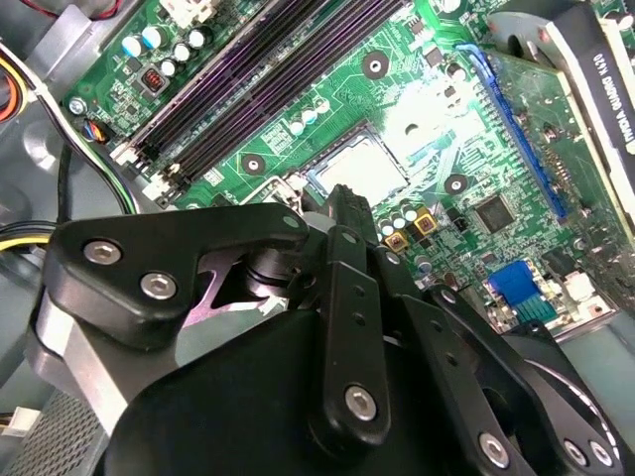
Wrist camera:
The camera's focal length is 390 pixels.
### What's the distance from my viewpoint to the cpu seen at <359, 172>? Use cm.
roughly 19.7 centimeters

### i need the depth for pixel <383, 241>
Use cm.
roughly 21.8 centimeters

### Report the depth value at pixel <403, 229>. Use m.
roughly 0.220 meters

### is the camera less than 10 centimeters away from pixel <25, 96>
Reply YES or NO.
NO

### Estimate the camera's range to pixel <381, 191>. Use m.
roughly 0.203 meters

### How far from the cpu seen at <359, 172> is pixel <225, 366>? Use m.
roughly 0.147 meters

